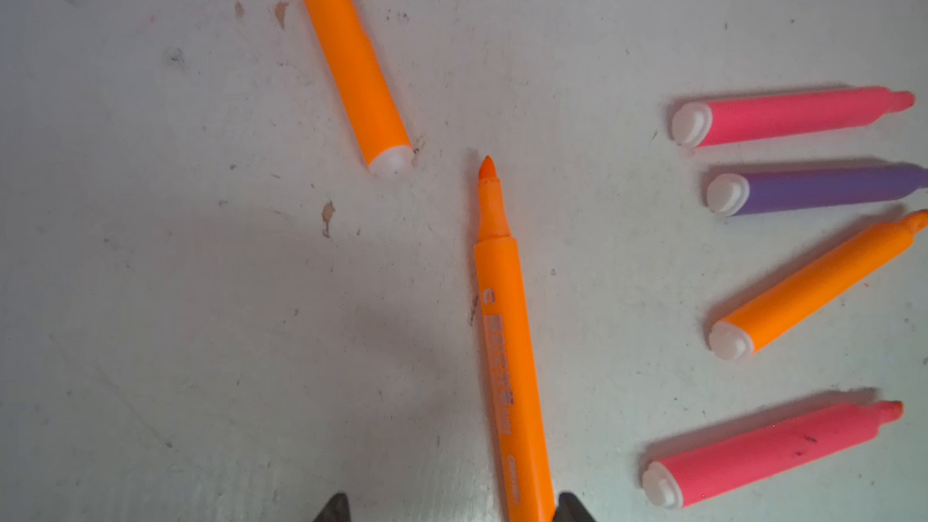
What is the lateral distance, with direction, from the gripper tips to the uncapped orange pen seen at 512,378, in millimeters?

right: 20 mm

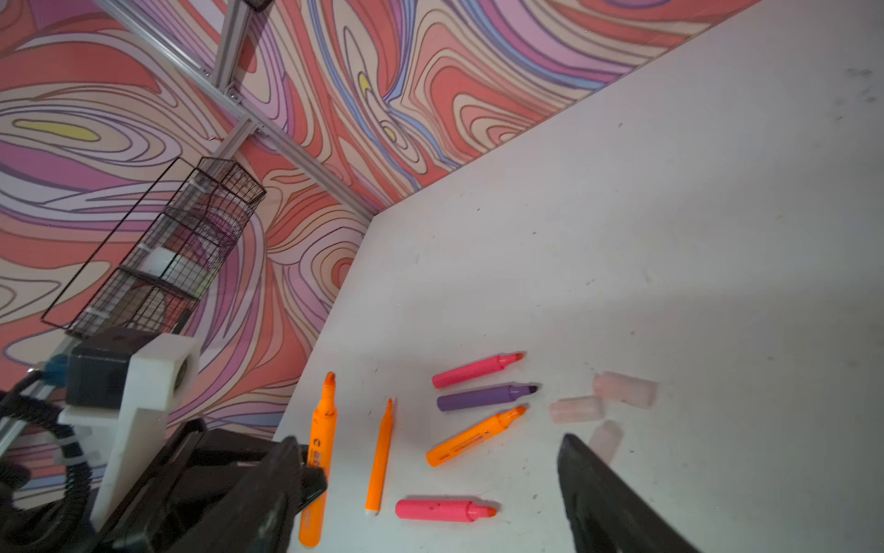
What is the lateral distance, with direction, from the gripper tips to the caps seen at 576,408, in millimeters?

right: 127 mm

